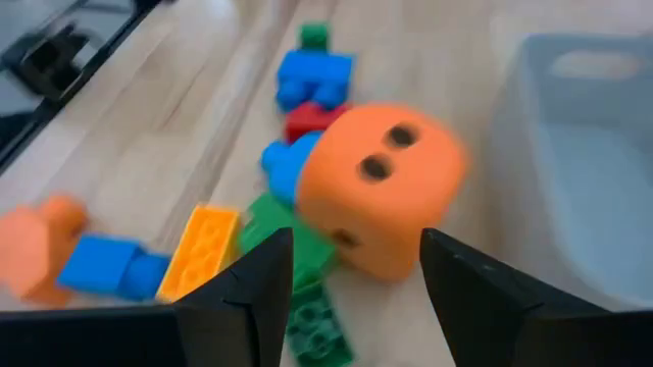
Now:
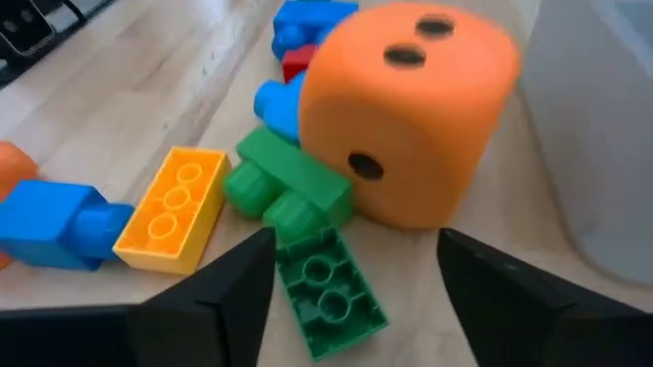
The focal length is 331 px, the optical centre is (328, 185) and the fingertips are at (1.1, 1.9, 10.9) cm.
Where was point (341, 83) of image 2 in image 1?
[327, 191]
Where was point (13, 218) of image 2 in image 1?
[82, 269]
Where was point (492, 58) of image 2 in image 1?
[441, 168]
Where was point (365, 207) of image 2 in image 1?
[346, 260]
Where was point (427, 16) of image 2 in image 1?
[397, 122]
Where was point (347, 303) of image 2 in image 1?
[327, 342]
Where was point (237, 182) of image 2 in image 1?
[247, 241]
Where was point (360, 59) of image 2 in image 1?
[341, 172]
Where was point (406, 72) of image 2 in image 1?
[374, 185]
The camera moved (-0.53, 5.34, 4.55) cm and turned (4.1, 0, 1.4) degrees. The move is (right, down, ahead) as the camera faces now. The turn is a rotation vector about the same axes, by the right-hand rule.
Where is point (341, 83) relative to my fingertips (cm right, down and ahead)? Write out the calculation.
In image 1: (327, 191)
Lens distortion: small
Without the rotation = (327, 191) rotated by (-4.1, 0, -1.4) degrees = (327, 215)
Parallax in y = 215 - 83 = 132 px
Pixels from centre = 215 - 185 = 30 px
Depth = (focal length * move down - pixels from centre * move ahead) / parallax = (331 * 5.34 - 30 * 4.55) / 132 = (1767.54 - 136.5) / 132 = 1631.04 / 132 = 12.4 cm
Right of the camera = (x - centre x) * depth / focal length = (341 - 328) * 12.4 / 331 = 0.5 cm
Down from the camera = (y - centre y) * depth / focal length = (83 - 185) * 12.4 / 331 = -3.8 cm
From the fingertips = (right, down, depth) - fingertips = (0.5, -3.8, 12.4) - (1.1, 1.9, 10.9) = (-0.6, -5.7, 1.5) cm
Would closing now pinch that exact spot? no
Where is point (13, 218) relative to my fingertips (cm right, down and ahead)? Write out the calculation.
In image 1: (82, 269)
Lens distortion: small
Without the rotation = (82, 269) rotated by (-4.1, 0, -1.4) degrees = (79, 301)
Parallax in y = 301 - 218 = 83 px
Pixels from centre = 301 - 185 = 116 px
Depth = (focal length * move down - pixels from centre * move ahead) / parallax = (331 * 5.34 - 116 * 4.55) / 83 = (1767.54 - 527.8) / 83 = 1239.74 / 83 = 14.9 cm
Right of the camera ~ -14.4 cm
Down from the camera ~ 1.5 cm
From the fingertips = (right, down, depth) - fingertips = (-14.4, 1.5, 14.9) - (1.1, 1.9, 10.9) = (-15.5, -0.4, 4.0) cm
Would closing now pinch that exact spot? no
